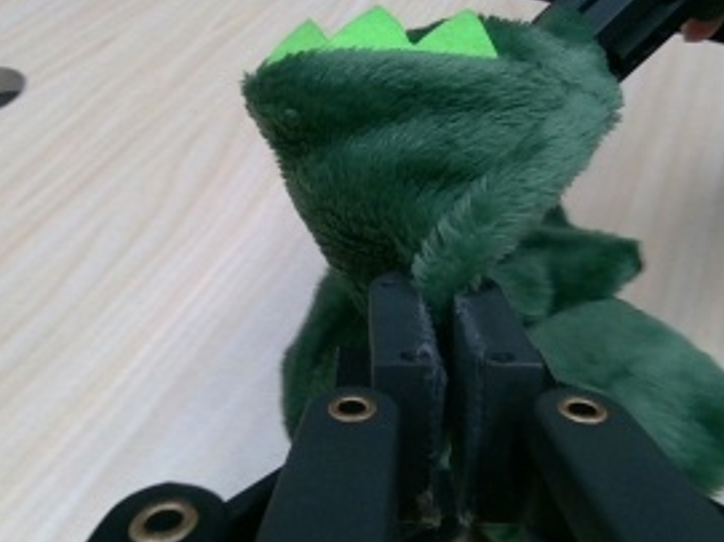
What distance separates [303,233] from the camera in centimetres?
28.1

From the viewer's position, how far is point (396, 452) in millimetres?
63

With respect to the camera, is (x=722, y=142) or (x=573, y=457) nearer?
(x=573, y=457)

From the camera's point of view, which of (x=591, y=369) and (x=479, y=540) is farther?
(x=479, y=540)

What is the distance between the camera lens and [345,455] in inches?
2.46

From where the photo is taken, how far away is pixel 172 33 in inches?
15.31

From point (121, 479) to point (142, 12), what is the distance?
0.327 meters

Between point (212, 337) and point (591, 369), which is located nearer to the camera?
point (591, 369)

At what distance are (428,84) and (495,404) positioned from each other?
0.172ft

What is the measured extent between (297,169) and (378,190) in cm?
2.2

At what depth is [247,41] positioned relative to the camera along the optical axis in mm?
381

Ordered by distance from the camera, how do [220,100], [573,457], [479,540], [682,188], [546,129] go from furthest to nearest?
[220,100], [682,188], [479,540], [546,129], [573,457]

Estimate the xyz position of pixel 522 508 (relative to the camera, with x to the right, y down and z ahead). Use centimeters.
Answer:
(2.2, 3.3, 7.8)

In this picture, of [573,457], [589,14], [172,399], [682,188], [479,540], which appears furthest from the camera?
[682,188]

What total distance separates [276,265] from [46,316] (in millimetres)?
102

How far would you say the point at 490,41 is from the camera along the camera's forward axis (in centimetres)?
12.4

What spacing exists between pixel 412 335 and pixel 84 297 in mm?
221

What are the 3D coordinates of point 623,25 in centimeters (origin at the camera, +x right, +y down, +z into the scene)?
(7.0, -6.6, 15.4)

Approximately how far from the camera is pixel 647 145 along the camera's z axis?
31.2 cm

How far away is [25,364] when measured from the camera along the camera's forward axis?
24.2cm

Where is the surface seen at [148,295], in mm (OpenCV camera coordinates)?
(-95, 11, 261)

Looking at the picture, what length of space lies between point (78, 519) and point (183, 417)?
0.048 meters

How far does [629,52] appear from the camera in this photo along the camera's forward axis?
15.7cm
